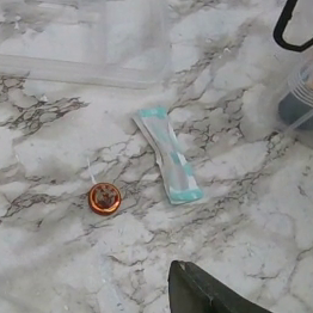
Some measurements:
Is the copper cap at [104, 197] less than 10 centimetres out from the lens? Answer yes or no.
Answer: No
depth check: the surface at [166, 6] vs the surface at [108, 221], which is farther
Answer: surface at [166, 6]
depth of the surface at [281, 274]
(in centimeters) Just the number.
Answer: 38.9
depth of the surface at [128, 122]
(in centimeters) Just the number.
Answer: 40.7
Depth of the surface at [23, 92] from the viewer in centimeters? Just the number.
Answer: 39.0
